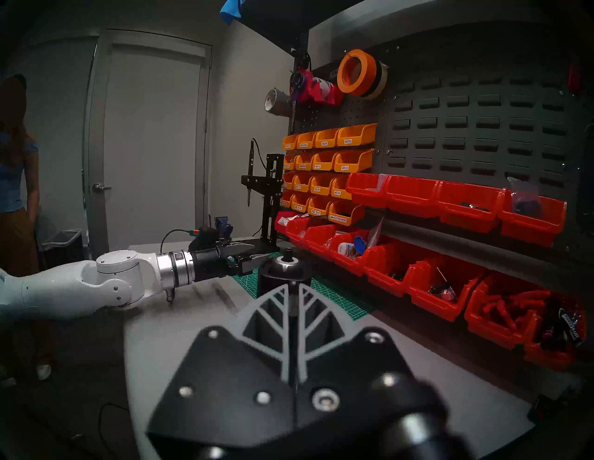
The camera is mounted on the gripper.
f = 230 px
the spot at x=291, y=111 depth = 84 cm.
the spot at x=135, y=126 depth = 182 cm.
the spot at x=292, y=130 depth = 95 cm.
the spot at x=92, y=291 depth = 32 cm.
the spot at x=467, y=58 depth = 41 cm.
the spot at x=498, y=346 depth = 39 cm.
